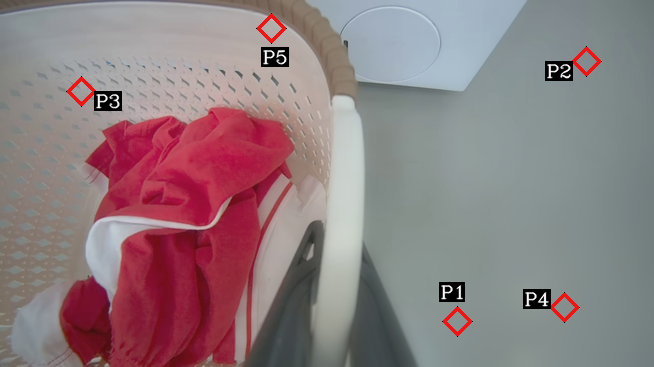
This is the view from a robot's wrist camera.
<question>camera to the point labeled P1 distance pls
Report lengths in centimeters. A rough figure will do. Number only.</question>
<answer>21</answer>
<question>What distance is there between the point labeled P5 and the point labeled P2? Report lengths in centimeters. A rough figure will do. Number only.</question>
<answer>32</answer>
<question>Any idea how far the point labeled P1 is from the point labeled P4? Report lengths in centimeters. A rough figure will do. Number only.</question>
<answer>9</answer>
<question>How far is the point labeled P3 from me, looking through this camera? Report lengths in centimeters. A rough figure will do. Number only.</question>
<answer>19</answer>
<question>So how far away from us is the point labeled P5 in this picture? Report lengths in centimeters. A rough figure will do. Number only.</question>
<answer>12</answer>
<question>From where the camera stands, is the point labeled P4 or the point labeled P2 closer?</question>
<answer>point labeled P4</answer>
